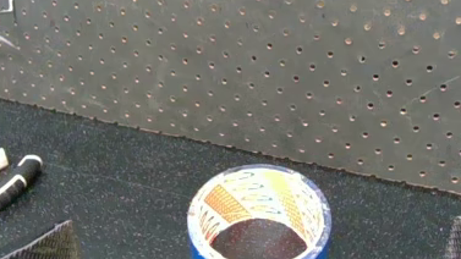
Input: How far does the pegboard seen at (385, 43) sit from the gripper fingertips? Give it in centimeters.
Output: 25.0
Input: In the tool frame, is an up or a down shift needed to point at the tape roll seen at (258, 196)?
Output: down
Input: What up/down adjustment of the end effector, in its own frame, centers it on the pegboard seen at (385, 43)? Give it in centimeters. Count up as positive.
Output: -3.5
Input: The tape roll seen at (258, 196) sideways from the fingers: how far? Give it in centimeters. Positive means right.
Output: -0.6
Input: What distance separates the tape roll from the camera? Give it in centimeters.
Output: 27.5
